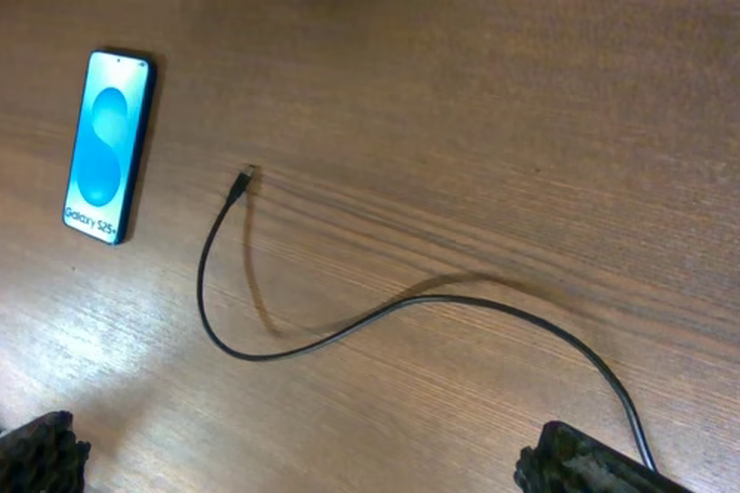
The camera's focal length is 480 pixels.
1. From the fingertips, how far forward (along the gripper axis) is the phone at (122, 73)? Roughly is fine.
365 mm
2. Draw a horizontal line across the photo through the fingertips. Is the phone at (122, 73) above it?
yes
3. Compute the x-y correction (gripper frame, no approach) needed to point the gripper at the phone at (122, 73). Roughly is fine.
162 mm left / 51 mm up
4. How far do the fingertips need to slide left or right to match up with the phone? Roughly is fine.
162 mm left
